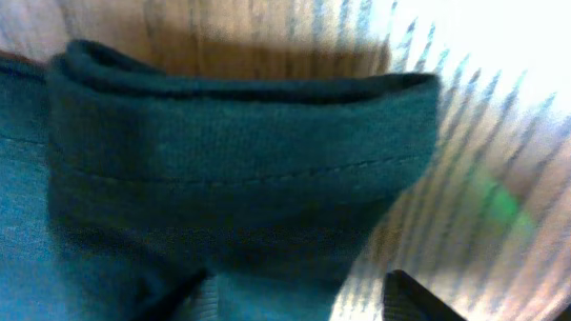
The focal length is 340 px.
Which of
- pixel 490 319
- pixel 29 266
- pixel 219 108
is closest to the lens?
pixel 219 108

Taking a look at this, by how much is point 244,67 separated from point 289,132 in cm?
1.4

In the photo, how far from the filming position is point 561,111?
0.068 metres

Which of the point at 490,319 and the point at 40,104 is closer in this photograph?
the point at 40,104

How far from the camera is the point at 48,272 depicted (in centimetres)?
9.0

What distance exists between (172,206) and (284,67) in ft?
0.120

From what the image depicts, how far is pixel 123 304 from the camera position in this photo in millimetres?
98

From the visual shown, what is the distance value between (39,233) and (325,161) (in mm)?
69

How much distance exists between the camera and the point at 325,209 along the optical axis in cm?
7.6

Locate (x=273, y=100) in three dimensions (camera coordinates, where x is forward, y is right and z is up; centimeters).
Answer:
(6.2, -0.2, 1.1)

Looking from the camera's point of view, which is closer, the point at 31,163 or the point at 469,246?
the point at 31,163

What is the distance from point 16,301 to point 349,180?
100 millimetres

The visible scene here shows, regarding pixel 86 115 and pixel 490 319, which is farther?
pixel 490 319

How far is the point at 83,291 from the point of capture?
9.5 centimetres

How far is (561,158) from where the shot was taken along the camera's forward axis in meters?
0.075

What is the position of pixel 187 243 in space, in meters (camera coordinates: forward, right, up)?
(0.083, -0.023, -0.020)

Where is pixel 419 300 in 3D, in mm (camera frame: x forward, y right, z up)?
(71, 28, -30)

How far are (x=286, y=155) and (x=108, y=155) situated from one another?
3.4cm

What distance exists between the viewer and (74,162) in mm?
68

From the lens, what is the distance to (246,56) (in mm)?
61

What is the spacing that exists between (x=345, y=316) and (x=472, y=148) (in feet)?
0.229

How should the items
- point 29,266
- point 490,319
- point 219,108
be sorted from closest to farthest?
point 219,108 → point 29,266 → point 490,319

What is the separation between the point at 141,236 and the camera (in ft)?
0.264
